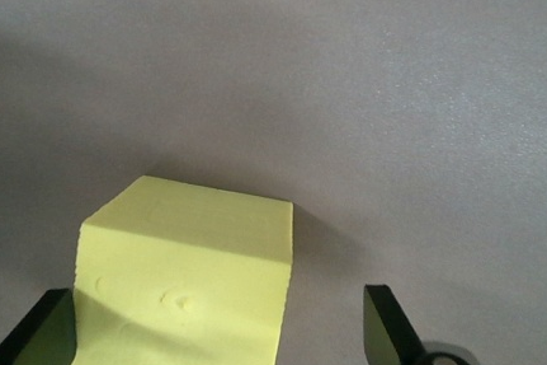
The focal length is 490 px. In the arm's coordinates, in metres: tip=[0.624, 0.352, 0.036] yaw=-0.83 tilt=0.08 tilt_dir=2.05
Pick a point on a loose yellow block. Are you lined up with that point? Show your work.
Loose yellow block: pixel (184, 307)
Spot straight below the gripper: (219, 295)
Error right in the image ~ -0.007 m
Error up in the image ~ 0.009 m (measured in the arm's xy plane; from this camera angle, the point appears below the landing spot)
Image right, in the arm's axes = (cos(yaw), sin(yaw)) = (cos(-0.83), sin(-0.83)) = (0.675, -0.738)
Image up, in the arm's axes = (-sin(yaw), cos(yaw)) = (0.738, 0.675)
Move = error right * image right + error up * image up = -0.007 * (0.675, -0.738) + 0.009 * (0.738, 0.675) = (0.002, 0.011) m
Target = tip + move = (0.624, 0.352) + (0.002, 0.011) = (0.626, 0.363) m
Length of the move = sqrt(0.002**2 + 0.011**2) = 0.011 m
Lined up (within 0.02 m)? 0.011 < 0.02, so yes
